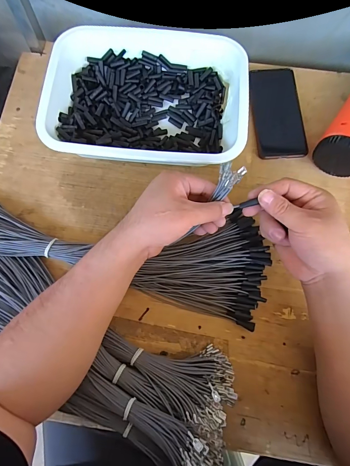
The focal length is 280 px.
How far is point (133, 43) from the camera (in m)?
0.397
